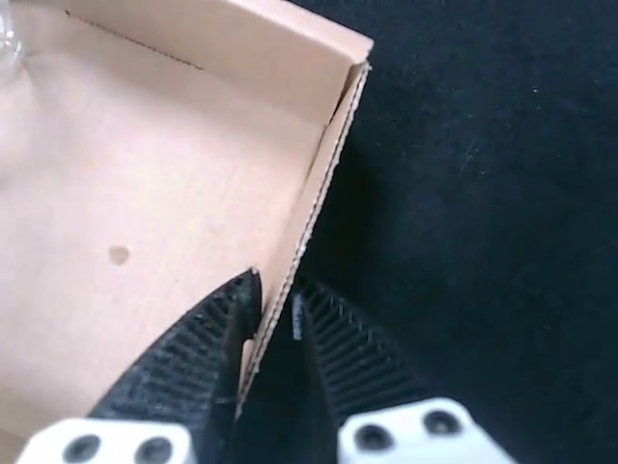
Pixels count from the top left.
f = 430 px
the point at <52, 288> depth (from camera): 14.8 cm
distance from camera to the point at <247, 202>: 16.3 cm
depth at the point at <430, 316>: 16.4 cm
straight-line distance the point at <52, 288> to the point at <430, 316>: 13.3 cm
